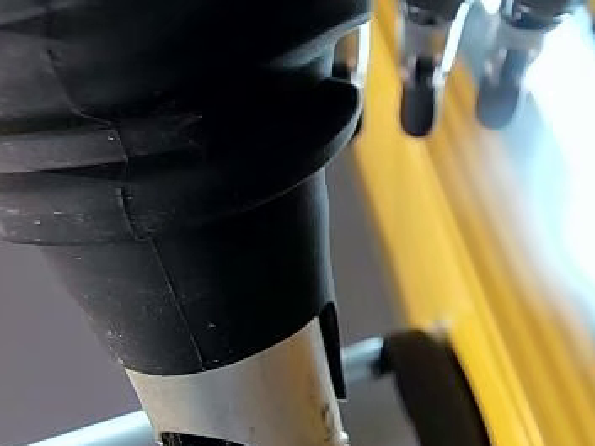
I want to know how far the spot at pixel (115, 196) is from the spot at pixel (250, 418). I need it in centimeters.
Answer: 4.4 centimeters.
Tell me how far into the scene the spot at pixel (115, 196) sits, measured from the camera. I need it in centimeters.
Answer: 6.3 centimeters.
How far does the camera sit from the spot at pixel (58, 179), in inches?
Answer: 2.6 inches.
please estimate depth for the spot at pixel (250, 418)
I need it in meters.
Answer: 0.085 meters.
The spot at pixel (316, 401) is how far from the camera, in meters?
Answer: 0.092 meters.
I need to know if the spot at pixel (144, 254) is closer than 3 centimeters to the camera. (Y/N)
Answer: N.
